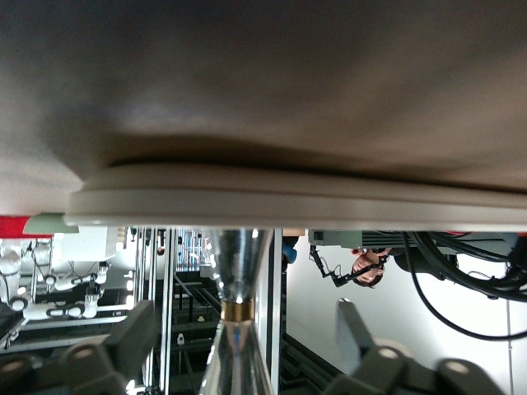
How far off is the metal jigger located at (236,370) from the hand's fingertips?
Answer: Around 1.2 in to the metal jigger located at (236,370).
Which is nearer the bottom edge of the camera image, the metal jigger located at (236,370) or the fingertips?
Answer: The metal jigger located at (236,370) is nearer the bottom of the camera image than the fingertips.
